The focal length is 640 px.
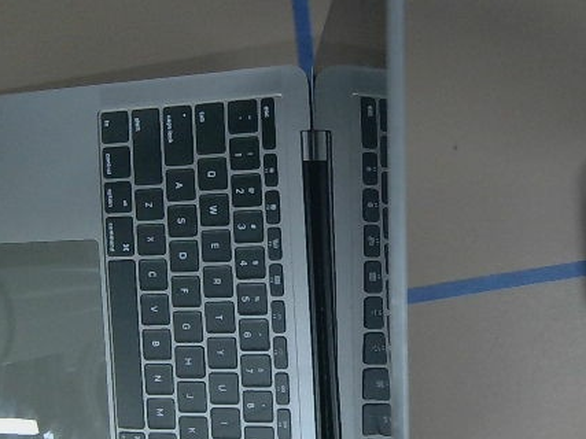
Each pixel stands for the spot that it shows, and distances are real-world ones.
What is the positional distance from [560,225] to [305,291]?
170 millimetres

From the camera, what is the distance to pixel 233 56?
387 millimetres

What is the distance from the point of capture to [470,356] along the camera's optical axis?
0.40m

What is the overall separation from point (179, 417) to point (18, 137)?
18.9cm

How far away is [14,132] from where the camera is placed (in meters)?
0.39

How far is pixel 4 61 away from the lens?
391 mm

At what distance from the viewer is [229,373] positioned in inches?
14.73

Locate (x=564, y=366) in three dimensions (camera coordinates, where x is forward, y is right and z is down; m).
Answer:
(0.395, 0.175, 0.095)

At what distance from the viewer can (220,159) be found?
1.248 feet

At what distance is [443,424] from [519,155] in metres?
0.18

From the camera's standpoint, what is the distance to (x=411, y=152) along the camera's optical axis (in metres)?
0.39

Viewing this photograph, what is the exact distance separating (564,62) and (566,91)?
1.8 centimetres

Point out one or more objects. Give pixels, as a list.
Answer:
- lid (394,255)

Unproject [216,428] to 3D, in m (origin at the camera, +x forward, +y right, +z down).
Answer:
(0.374, -0.045, 0.123)

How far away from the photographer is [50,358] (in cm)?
38.9
